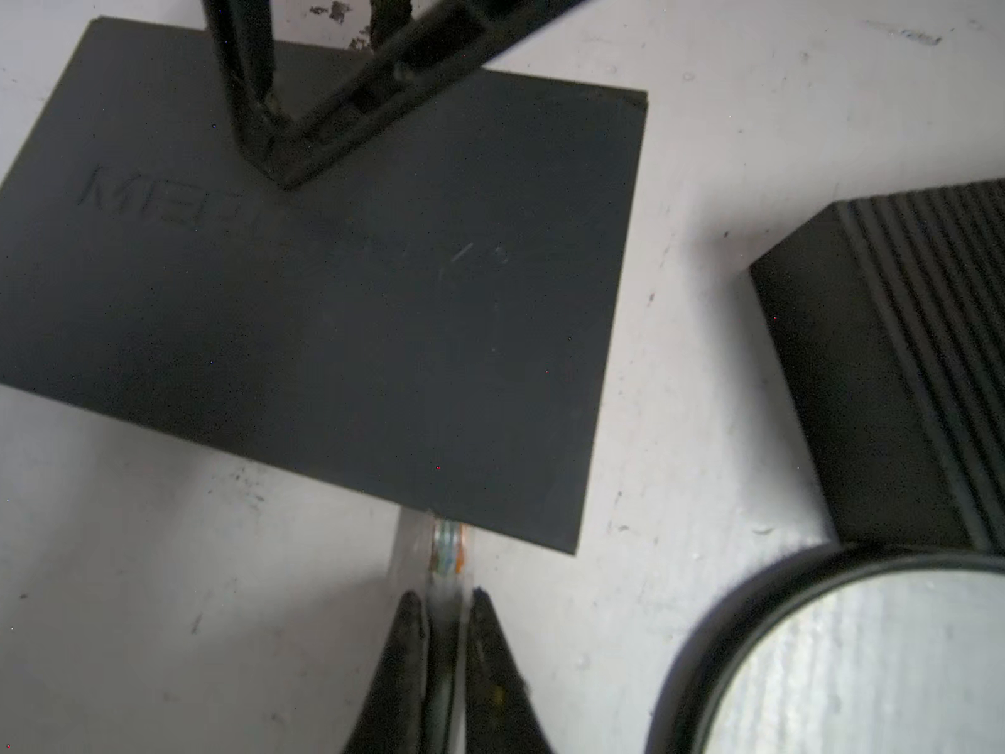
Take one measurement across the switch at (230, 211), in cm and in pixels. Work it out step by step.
Actual size ≈ 18.3 cm
Opposite edges: (21, 149), (611, 326)
Size in the image = sqrt((611 - 21)^2 + (326 - 149)^2) = 616 px
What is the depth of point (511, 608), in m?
0.10
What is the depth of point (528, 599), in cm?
9.9
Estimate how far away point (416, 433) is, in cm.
10.1
